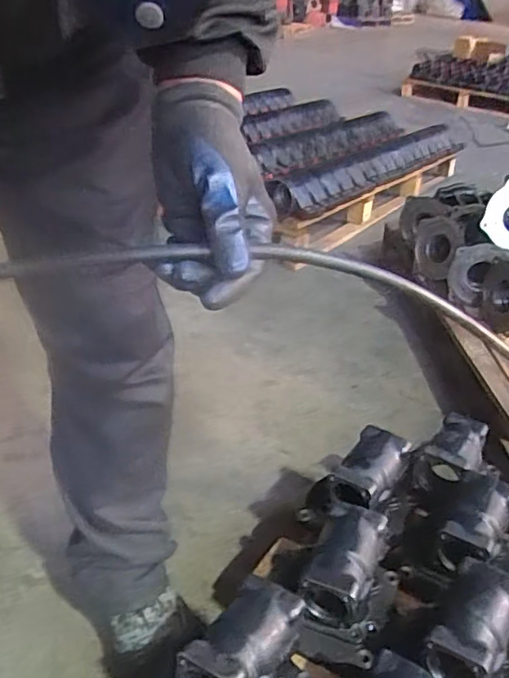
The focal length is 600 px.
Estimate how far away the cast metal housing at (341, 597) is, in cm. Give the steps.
Endpoints: (367, 510), (328, 664)
Physical size ≈ 18.9 cm
Apparent size = √((367 − 328)² + (664 − 510)²) = 159 px
Depth = focal length × physical size / apparent size = 600 × 18.9 / 159 = 71.3 cm
